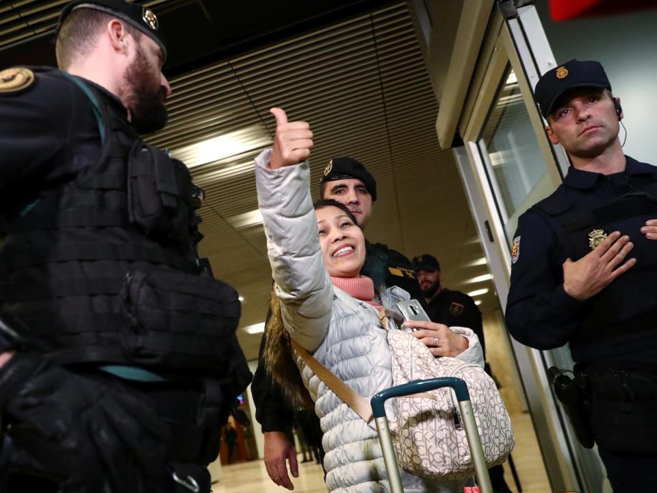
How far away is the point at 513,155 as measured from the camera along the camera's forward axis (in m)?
3.06

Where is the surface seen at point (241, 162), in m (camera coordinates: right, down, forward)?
(-0.87, -0.84, 5.92)

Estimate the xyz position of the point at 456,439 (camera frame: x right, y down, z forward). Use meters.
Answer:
(0.30, 0.45, 1.38)

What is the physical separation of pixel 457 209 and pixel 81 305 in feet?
26.2

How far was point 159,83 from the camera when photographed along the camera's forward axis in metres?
1.47

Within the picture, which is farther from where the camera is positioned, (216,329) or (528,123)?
(528,123)

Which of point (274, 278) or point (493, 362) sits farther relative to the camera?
point (493, 362)

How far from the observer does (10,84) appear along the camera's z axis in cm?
107

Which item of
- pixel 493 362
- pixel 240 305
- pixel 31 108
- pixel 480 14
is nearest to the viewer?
pixel 31 108

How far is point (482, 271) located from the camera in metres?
14.3

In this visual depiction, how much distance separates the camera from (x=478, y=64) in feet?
9.93

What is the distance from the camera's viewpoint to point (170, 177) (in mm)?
1224

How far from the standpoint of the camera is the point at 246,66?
436 cm

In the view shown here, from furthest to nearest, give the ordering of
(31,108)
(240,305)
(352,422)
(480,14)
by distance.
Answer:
(480,14) > (352,422) > (240,305) > (31,108)

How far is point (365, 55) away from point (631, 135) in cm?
259

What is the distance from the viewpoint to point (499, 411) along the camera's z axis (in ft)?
4.85

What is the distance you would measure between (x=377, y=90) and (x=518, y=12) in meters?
2.53

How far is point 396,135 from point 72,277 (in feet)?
16.6

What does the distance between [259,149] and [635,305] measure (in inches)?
179

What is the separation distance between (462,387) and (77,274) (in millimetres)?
848

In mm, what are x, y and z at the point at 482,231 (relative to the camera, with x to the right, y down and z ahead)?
(924, -89, 3562)

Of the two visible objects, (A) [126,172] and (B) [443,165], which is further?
(B) [443,165]

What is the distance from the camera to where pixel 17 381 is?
0.94 m
